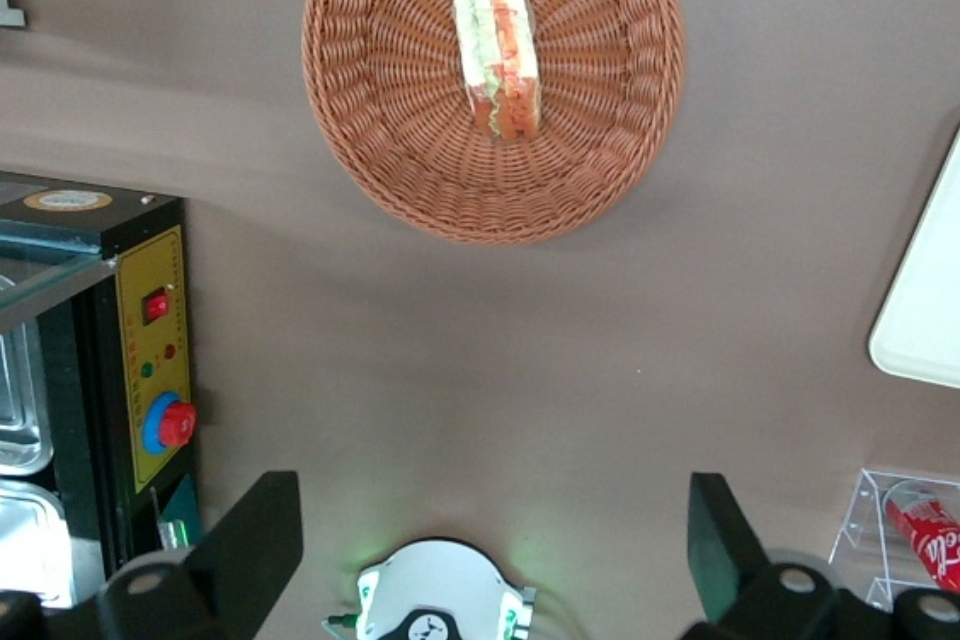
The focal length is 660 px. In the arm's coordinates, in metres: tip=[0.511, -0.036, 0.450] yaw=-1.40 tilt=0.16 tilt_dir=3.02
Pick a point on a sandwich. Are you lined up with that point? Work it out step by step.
Sandwich: at (496, 40)
Spot straight below the gripper: (554, 174)
Gap right in the image ≈ -0.035 m
Gap up in the image ≈ 0.110 m
Image right, in the arm's axes = (cos(yaw), sin(yaw)) = (cos(-1.40), sin(-1.40)) = (0.170, -0.985)
Image up, in the arm's axes = (-sin(yaw), cos(yaw)) = (0.985, 0.170)
Move = gap right × image right + gap up × image up = -0.035 × (0.170, -0.985) + 0.110 × (0.985, 0.170) = (0.102, 0.053) m
New position = tip + move = (0.511, -0.036) + (0.102, 0.053) = (0.613, 0.017) m
Distance to move = √(0.102² + 0.053²) = 0.115 m
Lined up (within 0.02 m)? 0.115 ≥ 0.02, so no
